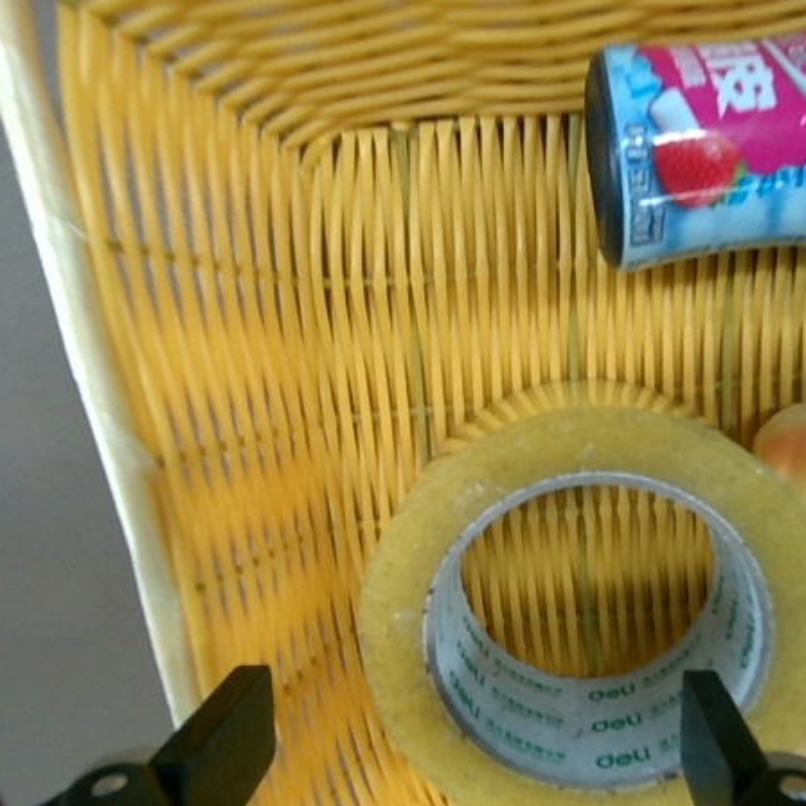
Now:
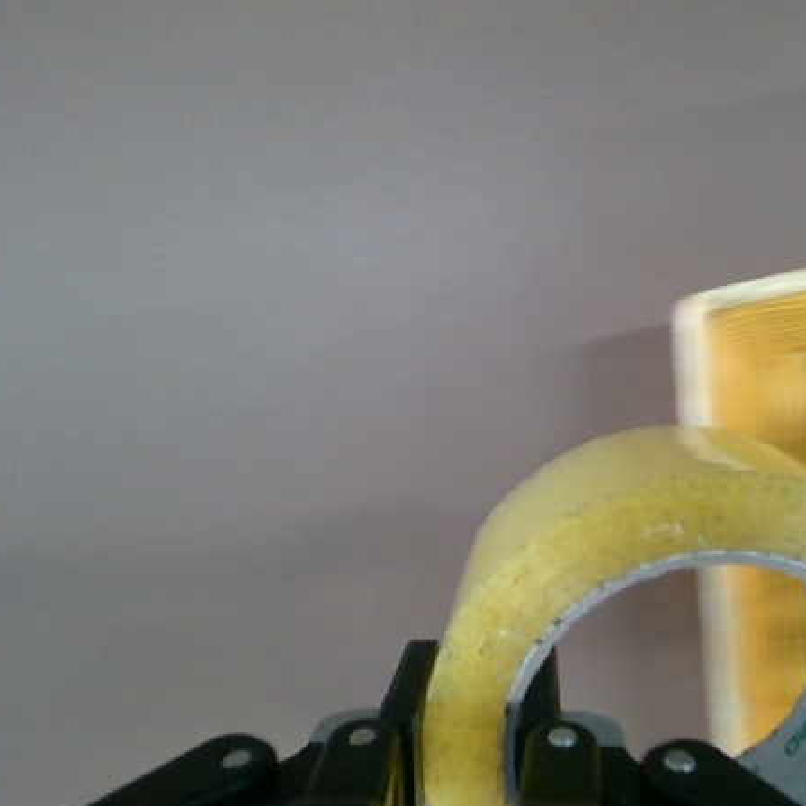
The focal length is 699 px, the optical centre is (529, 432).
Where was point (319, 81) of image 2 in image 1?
out of view
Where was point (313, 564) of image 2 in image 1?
out of view
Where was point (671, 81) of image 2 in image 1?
out of view
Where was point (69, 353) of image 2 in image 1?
out of view
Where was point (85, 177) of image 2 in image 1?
out of view
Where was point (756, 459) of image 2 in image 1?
moved
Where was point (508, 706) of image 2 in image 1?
moved
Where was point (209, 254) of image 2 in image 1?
out of view
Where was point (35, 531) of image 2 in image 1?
out of view
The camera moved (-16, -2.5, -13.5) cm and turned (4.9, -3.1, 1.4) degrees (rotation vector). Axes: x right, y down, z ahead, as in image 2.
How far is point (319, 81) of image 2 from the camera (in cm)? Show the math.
In image 1: out of view, so can't triangulate
Estimated depth: about 34.0 cm
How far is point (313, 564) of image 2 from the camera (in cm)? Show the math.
In image 1: out of view, so can't triangulate
Estimated depth: about 37.1 cm
